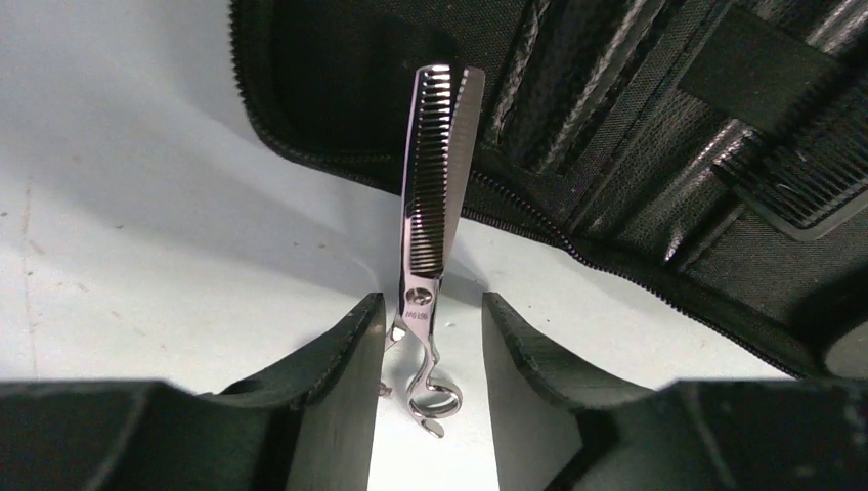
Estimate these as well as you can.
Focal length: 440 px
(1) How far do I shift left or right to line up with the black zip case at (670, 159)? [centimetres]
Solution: 5.9 centimetres to the right, roughly.
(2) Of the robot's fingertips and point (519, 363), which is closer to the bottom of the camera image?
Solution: Point (519, 363) is closer to the bottom edge than the robot's fingertips.
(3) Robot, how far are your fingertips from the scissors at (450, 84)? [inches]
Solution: 3.1 inches.
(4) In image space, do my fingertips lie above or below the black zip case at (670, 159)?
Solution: In the image, the fingertips are below the black zip case at (670, 159).
